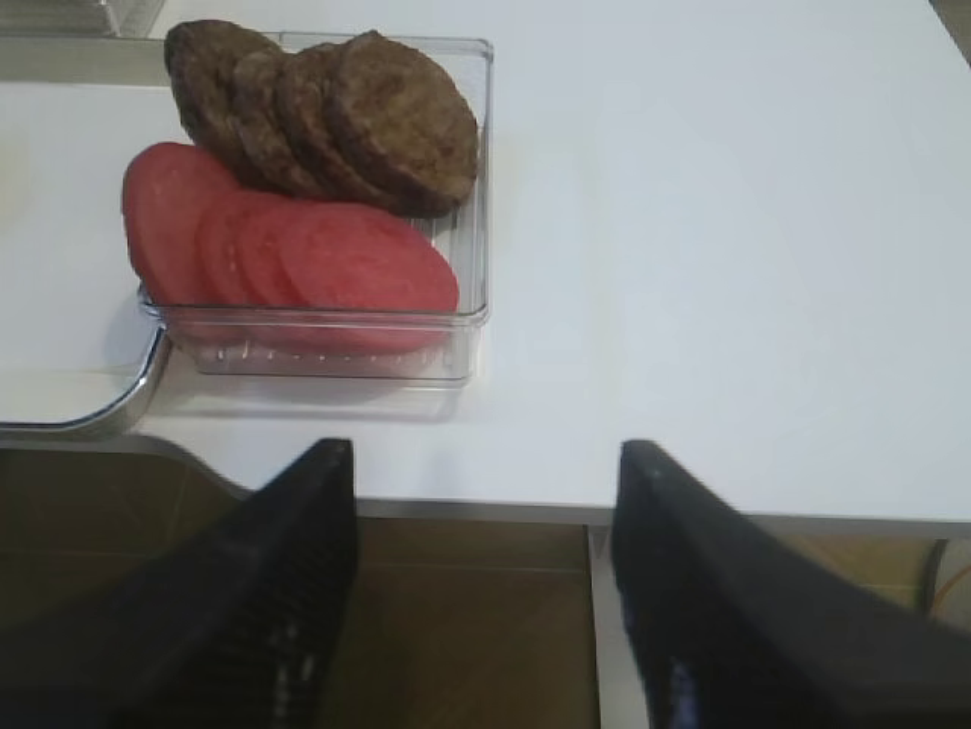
From the jaws, how far left or right is the red round slice at (349,254)?
Options: right: 5.8 centimetres | left: 5.8 centimetres
left: 5.8 centimetres
how much further forward from the jaw tips to the red round slice at (349,254)
Options: 110.1 centimetres | 36.5 centimetres | 21.0 centimetres | 63.4 centimetres
21.0 centimetres
